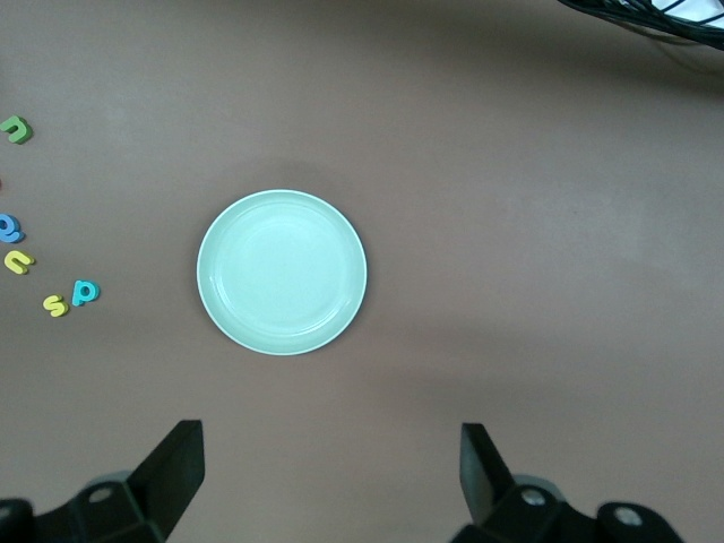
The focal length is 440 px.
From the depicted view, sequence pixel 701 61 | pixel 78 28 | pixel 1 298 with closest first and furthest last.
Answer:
pixel 78 28 → pixel 1 298 → pixel 701 61

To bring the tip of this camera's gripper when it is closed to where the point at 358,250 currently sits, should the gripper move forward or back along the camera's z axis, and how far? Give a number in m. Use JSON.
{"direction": "forward", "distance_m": 0.364}

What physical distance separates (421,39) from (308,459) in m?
0.55

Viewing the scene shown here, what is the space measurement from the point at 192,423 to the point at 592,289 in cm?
57.0

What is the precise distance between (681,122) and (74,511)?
714mm

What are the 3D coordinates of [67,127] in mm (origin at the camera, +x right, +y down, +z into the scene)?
(-343, -168, 499)

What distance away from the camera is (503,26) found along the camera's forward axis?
20.81 inches

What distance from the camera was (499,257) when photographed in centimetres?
56.6

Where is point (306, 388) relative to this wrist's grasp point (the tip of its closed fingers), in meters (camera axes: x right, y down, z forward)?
(-0.065, 0.089, 0.402)

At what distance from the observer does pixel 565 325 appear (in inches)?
23.08

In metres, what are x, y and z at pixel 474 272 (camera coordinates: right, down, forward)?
(0.142, -0.002, 0.566)

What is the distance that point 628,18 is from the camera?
1.734 ft

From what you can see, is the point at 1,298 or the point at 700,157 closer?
the point at 1,298

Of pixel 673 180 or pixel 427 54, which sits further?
pixel 673 180

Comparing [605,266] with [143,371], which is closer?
[143,371]

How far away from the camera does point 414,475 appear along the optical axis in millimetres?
595

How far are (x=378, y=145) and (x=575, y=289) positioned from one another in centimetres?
32.1

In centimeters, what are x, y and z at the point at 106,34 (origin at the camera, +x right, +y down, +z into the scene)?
(-29.2, -27.0, 49.0)

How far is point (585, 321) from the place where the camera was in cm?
58.9

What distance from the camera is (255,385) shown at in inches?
22.01

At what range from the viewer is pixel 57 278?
52.1 cm

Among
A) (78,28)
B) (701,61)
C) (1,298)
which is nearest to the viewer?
(78,28)

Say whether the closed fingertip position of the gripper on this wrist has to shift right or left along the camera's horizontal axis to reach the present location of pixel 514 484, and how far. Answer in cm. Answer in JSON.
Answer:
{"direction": "right", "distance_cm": 5.0}

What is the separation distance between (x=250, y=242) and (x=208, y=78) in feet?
0.64

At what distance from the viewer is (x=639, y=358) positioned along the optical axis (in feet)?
1.98

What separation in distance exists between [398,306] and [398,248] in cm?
7.4

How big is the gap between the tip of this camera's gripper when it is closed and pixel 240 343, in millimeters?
397
